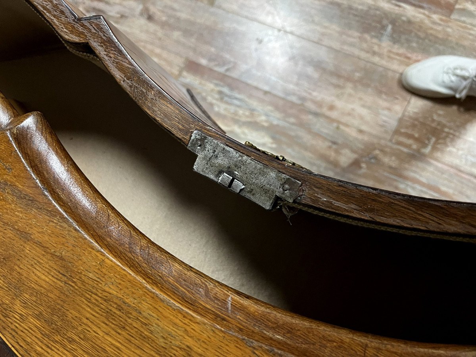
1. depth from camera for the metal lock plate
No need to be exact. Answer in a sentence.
Its depth is about 27 cm.
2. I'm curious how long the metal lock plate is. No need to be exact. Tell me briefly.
Roughly 7 cm.
